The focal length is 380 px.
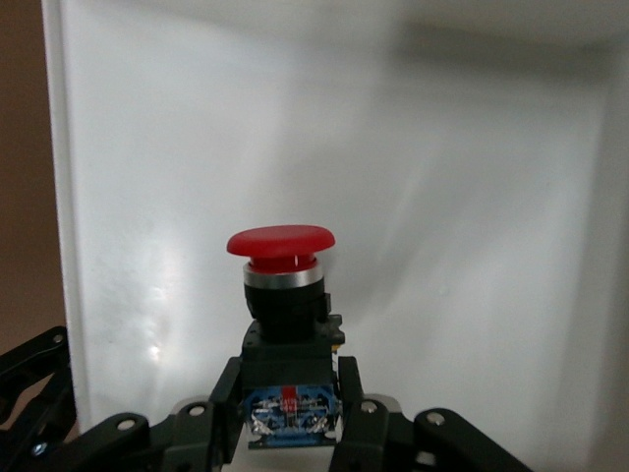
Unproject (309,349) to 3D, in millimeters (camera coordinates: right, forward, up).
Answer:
(-3, 134, -40)

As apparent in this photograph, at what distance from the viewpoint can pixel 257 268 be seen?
138 mm

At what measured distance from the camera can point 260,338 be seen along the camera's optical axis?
0.464 ft

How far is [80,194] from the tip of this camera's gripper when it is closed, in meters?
0.202

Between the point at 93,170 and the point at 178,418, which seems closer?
the point at 178,418

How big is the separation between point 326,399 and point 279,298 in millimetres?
40

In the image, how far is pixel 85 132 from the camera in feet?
0.837

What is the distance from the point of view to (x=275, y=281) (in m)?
0.133

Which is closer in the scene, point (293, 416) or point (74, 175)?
point (293, 416)

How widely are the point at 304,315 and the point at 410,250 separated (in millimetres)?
143

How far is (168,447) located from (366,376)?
196 millimetres

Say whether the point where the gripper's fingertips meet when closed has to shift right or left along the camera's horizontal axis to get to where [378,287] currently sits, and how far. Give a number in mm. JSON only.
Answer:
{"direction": "right", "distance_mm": 54}

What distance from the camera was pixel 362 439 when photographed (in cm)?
9.7

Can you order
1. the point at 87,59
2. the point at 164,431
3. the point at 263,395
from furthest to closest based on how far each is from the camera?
the point at 87,59 → the point at 263,395 → the point at 164,431

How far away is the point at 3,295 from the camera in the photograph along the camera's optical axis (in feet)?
1.148

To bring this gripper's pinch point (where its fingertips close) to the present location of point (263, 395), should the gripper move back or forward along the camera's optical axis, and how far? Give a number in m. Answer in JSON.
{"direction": "back", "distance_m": 0.029}

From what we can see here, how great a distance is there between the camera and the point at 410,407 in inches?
10.72

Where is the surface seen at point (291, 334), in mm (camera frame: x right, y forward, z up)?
(-9, 139, -36)

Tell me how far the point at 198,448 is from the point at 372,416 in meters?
0.050

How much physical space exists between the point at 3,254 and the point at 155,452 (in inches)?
13.40

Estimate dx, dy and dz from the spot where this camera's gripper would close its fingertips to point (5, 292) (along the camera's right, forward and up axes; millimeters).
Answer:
(-278, 186, 9)

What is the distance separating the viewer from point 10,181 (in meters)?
0.329

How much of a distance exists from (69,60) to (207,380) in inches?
9.37

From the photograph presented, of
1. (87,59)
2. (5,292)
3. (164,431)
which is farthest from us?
(5,292)

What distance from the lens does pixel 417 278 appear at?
265 mm

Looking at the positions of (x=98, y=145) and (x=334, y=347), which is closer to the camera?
(x=334, y=347)

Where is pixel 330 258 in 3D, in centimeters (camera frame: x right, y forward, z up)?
(0.9, 26.0, -1.4)
